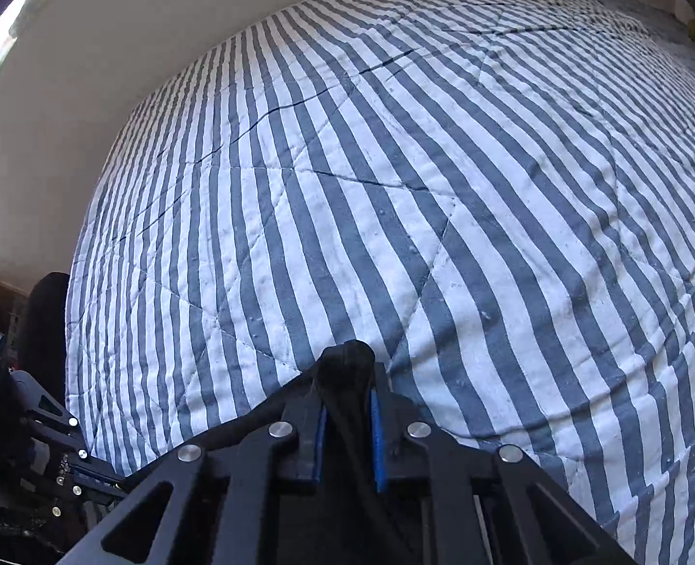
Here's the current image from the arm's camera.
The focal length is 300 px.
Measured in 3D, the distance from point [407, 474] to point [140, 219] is 29.3 cm.
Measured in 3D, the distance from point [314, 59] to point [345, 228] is 22.2 cm.
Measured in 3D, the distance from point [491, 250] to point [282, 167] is 13.8 cm.
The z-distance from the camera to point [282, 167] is 18.4 cm.
